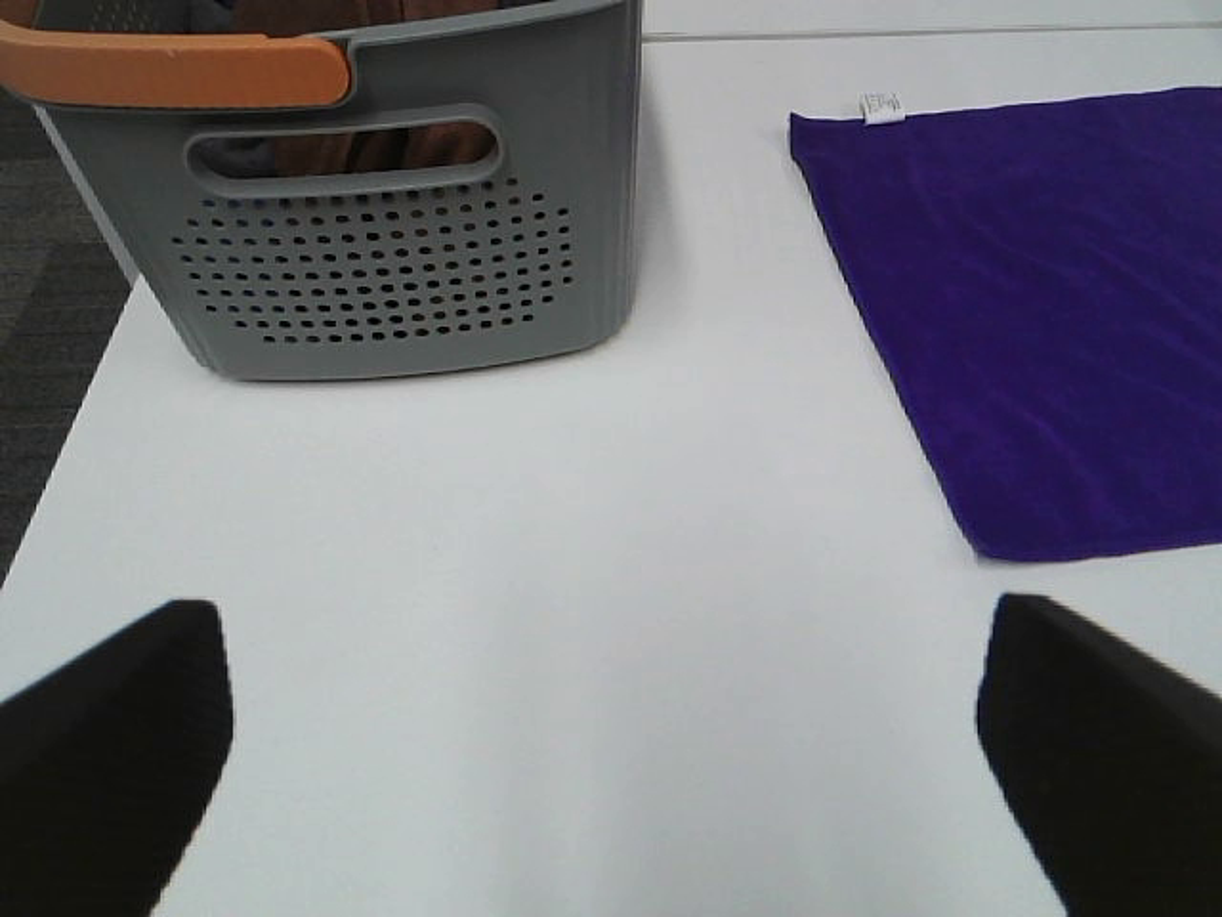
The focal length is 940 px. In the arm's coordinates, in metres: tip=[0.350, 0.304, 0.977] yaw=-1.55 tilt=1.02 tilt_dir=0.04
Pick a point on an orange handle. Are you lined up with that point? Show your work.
Orange handle: pixel (174, 67)
Where the gripper would land if lowered vertically: below the picture
Error right in the picture ≈ -0.147 m
Error up in the picture ≈ 0.245 m
Picture right, in the arm's axes = (cos(yaw), sin(yaw)) = (cos(-1.55), sin(-1.55)) = (0.021, -1.000)
Picture up, in the arm's axes = (-sin(yaw), cos(yaw)) = (1.000, 0.021)
Move = error right × picture right + error up × picture up = -0.147 × (0.021, -1.000) + 0.245 × (1.000, 0.021) = (0.242, 0.152) m
Goal = tip + move = (0.350, 0.304) + (0.242, 0.152) = (0.592, 0.456) m
Distance to move = √(0.242² + 0.152²) = 0.286 m
Lined up (within 0.02 m)? 0.286 ≥ 0.02, so no
